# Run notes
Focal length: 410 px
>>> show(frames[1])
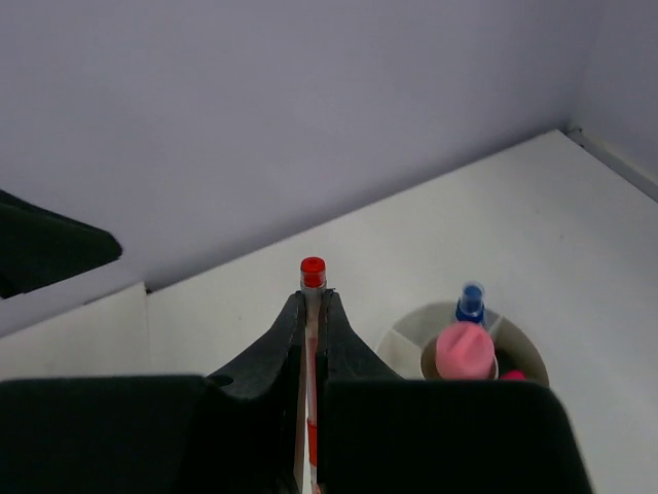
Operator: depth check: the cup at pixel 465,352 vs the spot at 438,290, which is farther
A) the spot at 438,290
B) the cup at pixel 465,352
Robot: A
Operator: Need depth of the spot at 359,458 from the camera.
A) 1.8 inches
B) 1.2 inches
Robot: B
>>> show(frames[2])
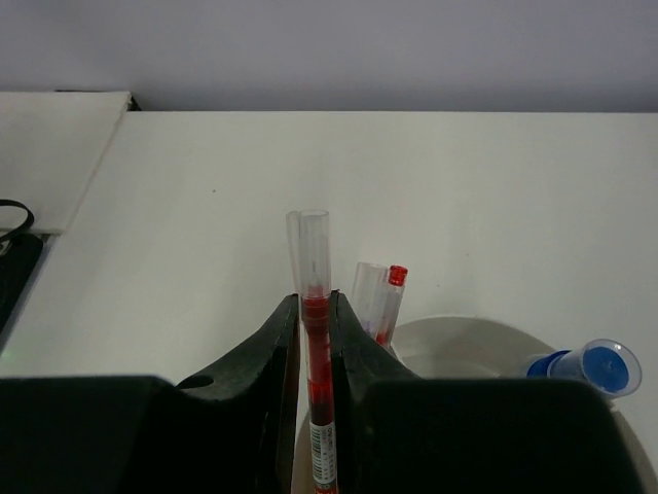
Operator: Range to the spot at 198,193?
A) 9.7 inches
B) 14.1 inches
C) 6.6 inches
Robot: B
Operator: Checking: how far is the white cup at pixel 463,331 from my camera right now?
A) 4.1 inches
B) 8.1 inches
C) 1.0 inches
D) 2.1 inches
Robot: B
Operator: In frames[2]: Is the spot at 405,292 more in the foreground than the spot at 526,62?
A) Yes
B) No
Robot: A
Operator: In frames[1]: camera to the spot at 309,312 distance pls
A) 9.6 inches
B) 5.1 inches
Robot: B
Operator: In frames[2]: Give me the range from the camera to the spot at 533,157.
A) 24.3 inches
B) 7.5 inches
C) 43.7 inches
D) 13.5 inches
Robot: D
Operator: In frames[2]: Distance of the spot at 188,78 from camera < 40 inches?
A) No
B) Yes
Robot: B
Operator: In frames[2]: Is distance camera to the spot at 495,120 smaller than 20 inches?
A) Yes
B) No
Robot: A
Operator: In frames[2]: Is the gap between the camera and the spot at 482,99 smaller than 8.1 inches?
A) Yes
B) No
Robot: B
